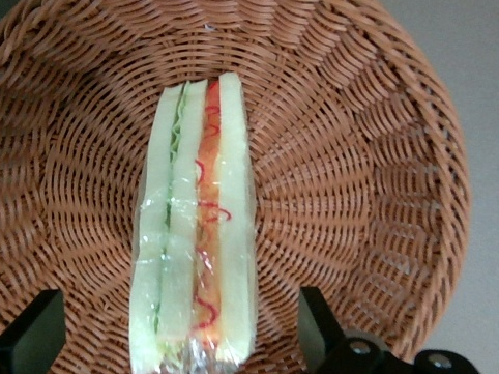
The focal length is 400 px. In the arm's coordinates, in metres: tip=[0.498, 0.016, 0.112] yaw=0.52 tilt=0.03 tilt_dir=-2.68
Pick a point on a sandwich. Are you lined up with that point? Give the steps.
Sandwich: at (196, 225)
Where the gripper would land: (207, 296)
Offset right in the image: about -0.005 m
Offset up in the image: about 0.025 m
Image right, in the arm's axes = (cos(yaw), sin(yaw)) = (cos(0.52), sin(0.52)) = (0.868, 0.497)
Image up, in the arm's axes = (-sin(yaw), cos(yaw)) = (-0.497, 0.868)
Move = offset right * image right + offset up * image up = -0.005 * (0.868, 0.497) + 0.025 * (-0.497, 0.868) = (-0.017, 0.019) m
Target = tip + move = (0.498, 0.016) + (-0.017, 0.019) = (0.481, 0.035) m
Distance to move = sqrt((-0.017)^2 + 0.019^2) = 0.025 m
Lined up (within 0.02 m)? 0.025 >= 0.02, so no
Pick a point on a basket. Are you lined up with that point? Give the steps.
Basket: at (358, 173)
Where the gripper would land: (207, 296)
Offset right in the image: about 0.086 m
Offset up in the image: about 0.032 m
Image right, in the arm's axes = (cos(yaw), sin(yaw)) = (cos(0.52), sin(0.52)) = (0.868, 0.497)
Image up, in the arm's axes = (-sin(yaw), cos(yaw)) = (-0.497, 0.868)
Move = offset right * image right + offset up * image up = 0.086 * (0.868, 0.497) + 0.032 * (-0.497, 0.868) = (0.059, 0.071) m
Target = tip + move = (0.498, 0.016) + (0.059, 0.071) = (0.557, 0.087) m
Distance to move = sqrt(0.059^2 + 0.071^2) = 0.092 m
Lined up (within 0.02 m)? 0.092 >= 0.02, so no
